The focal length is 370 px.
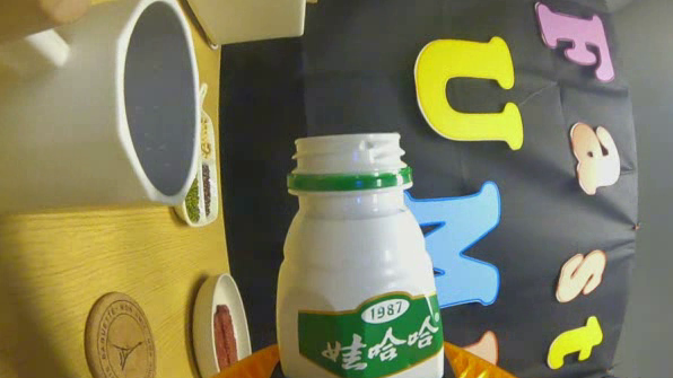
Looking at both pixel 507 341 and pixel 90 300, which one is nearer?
pixel 90 300

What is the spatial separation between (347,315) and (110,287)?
244mm

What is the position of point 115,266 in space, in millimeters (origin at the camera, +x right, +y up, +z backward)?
(-187, -72, -265)

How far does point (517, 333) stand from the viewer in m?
0.984

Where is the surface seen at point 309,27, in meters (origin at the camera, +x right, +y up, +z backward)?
(-0.077, 0.480, -0.877)

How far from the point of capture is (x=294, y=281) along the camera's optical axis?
10.3 cm

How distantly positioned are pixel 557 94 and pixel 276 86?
88.4 centimetres

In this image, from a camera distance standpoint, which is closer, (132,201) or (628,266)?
(132,201)

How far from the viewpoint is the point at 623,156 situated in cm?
106.9

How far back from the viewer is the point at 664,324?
159.0 centimetres

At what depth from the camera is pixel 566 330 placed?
1.023 metres

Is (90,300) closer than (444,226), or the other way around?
(90,300)

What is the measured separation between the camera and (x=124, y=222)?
11.82 inches

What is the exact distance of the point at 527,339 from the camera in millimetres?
992

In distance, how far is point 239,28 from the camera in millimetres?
521

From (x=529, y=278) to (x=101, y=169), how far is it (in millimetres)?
1140

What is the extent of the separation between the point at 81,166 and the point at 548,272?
120.6 centimetres

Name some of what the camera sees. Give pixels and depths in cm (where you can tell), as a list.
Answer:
- bottle [363, 322]: 9.3 cm
- cup [61, 108]: 9.5 cm
- small dish [220, 325]
- coaster [121, 346]: 23.0 cm
